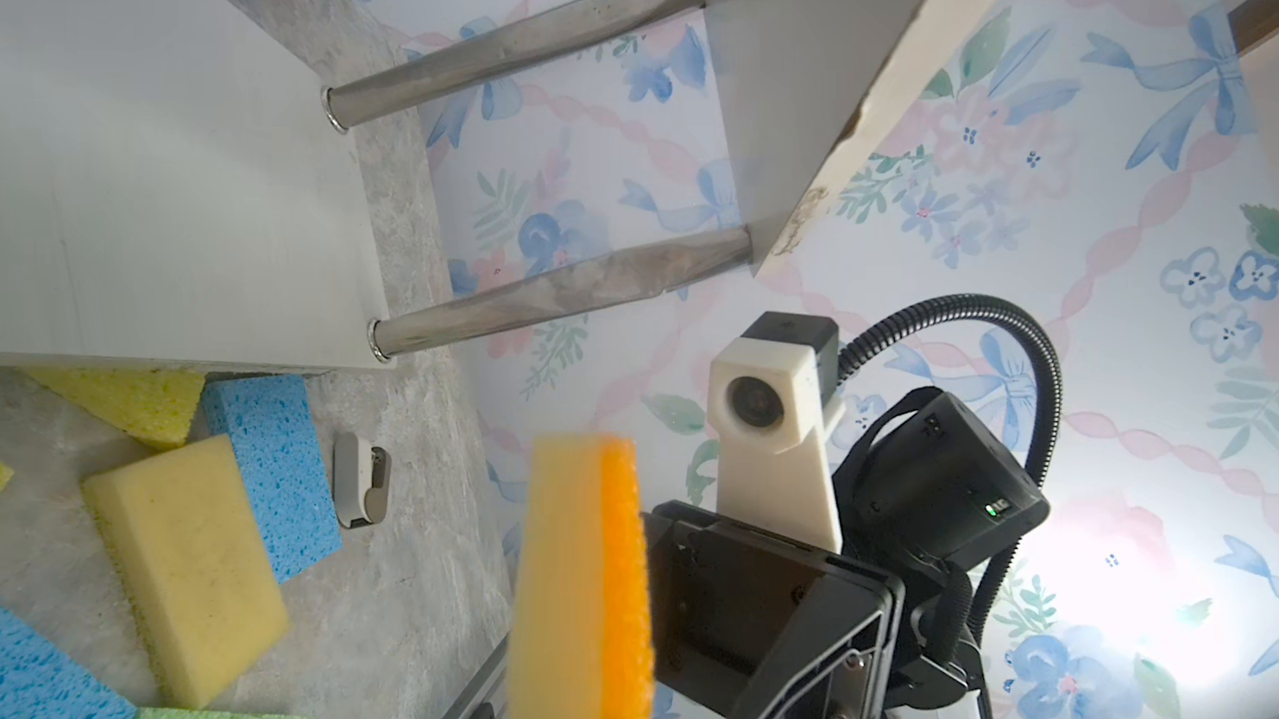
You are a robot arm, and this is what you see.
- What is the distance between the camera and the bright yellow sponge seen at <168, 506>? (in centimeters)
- Roughly 28.5 centimeters
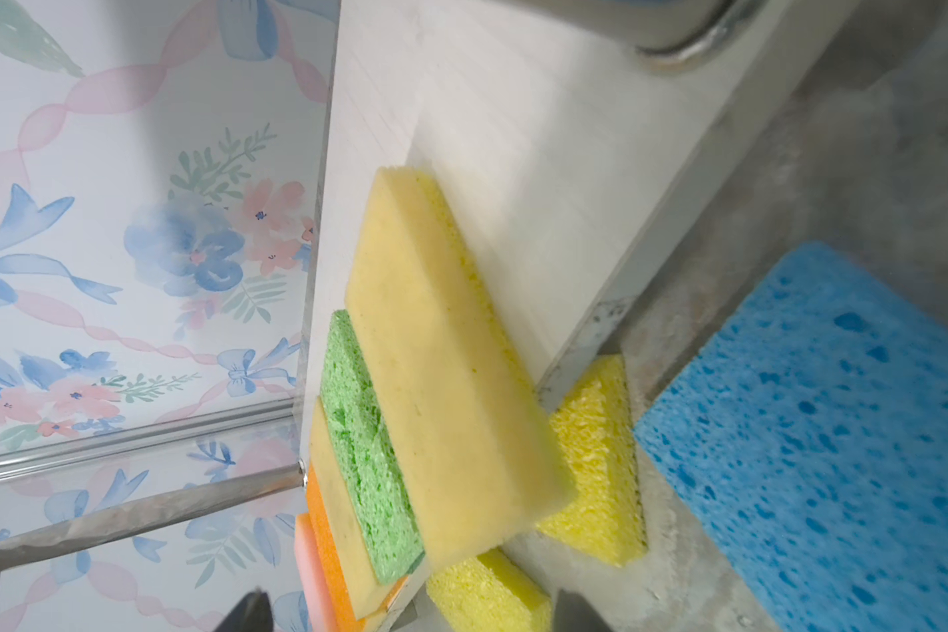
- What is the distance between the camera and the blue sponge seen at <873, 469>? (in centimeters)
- Roughly 10.7 centimeters
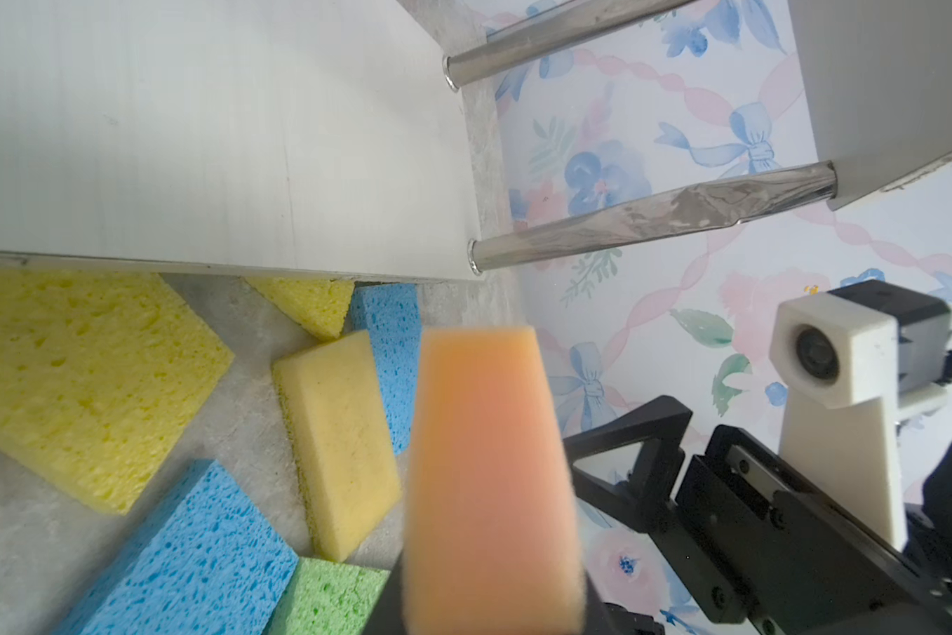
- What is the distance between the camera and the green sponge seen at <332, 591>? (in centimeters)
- Roughly 26.4 centimeters
